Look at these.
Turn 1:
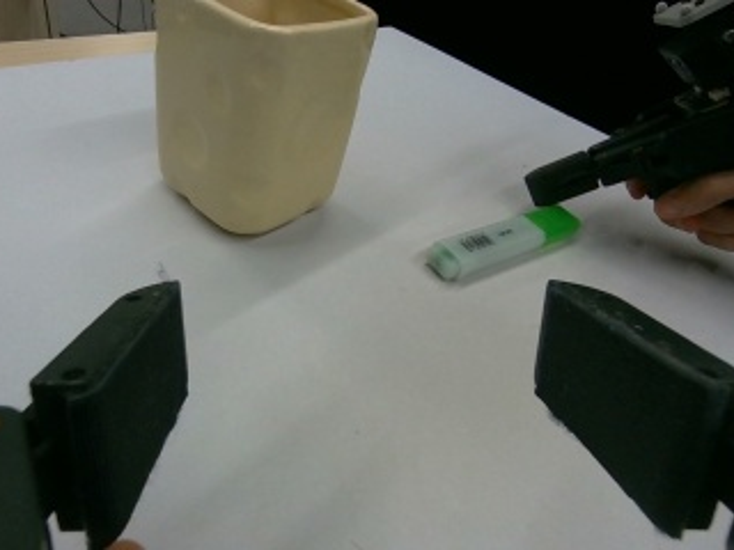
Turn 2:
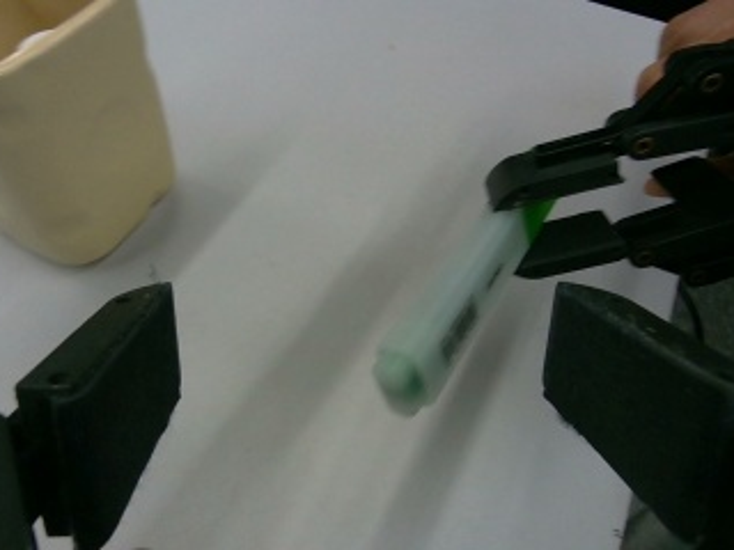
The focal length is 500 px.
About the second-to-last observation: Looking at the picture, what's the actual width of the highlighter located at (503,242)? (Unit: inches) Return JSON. {"result_in": 1.0}
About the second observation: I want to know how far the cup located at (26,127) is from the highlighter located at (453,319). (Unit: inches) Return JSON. {"result_in": 6.1}
